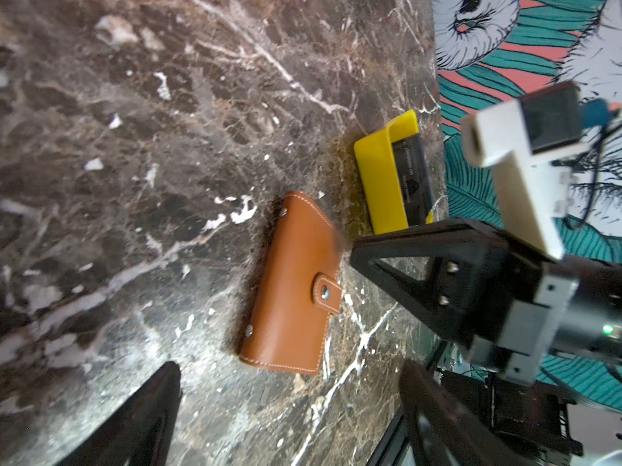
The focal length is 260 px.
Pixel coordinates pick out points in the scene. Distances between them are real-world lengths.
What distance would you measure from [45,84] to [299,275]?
0.497ft

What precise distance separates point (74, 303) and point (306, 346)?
0.132m

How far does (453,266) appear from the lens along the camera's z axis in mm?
171

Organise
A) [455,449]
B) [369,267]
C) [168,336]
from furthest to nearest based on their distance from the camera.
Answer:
1. [369,267]
2. [168,336]
3. [455,449]

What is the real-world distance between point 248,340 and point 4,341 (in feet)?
0.330

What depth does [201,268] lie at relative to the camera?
0.455 feet

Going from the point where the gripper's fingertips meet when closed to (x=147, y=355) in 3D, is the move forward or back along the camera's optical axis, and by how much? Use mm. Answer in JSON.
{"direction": "forward", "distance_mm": 21}

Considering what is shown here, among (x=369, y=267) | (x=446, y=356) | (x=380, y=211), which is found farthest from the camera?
(x=446, y=356)

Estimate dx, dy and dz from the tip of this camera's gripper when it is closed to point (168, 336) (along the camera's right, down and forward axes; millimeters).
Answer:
(-61, 0, 29)

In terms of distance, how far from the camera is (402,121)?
286 mm

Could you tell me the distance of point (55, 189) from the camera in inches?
3.59

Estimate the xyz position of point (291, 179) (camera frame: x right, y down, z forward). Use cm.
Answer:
(-1.6, -3.8, 19.9)

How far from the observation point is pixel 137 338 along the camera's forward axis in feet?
0.372

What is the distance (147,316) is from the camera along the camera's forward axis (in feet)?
0.383

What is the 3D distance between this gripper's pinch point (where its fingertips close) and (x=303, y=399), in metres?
0.128

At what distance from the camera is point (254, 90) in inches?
6.73

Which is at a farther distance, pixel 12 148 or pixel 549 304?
pixel 549 304

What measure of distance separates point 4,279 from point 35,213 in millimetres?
23

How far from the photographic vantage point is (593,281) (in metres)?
0.160

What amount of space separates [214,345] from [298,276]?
0.064 m

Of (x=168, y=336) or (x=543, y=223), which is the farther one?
(x=543, y=223)

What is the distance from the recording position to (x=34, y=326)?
0.284 ft

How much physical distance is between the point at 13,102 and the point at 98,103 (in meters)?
0.027

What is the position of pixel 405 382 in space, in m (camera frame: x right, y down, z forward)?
(0.032, 0.048, 0.096)

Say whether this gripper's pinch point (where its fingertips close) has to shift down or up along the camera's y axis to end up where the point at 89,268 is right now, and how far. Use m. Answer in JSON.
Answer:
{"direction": "up", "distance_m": 0.034}

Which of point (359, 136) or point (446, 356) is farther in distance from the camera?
point (446, 356)

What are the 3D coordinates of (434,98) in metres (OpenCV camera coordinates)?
(0.246, -0.255, 0.545)
